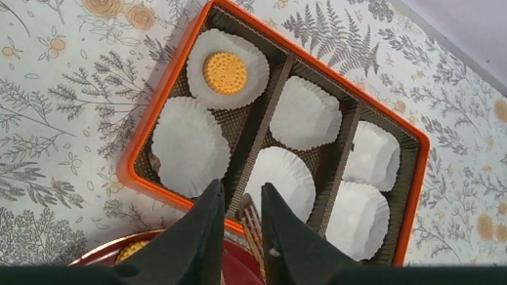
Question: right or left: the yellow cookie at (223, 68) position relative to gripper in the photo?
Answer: Left.

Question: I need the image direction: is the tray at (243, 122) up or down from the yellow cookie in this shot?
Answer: Down.

